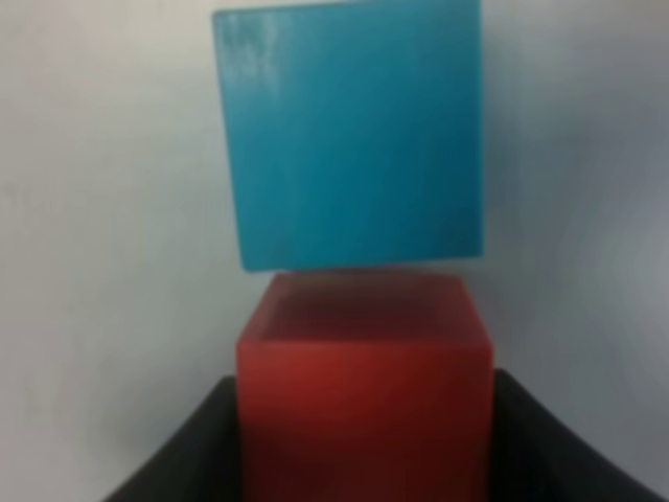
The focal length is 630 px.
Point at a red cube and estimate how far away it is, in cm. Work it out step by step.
Pixel: (366, 368)
Edges: (238, 386), (492, 386)
Span in pixels = 492 - 238 = 254 px
Real span ≈ 4.4 cm
Depth = focal length × real span / span in pixels = 630 × 4.4 / 254 = 10.9 cm
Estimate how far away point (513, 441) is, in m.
0.11
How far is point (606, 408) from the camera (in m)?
0.10
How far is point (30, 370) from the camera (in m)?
0.15
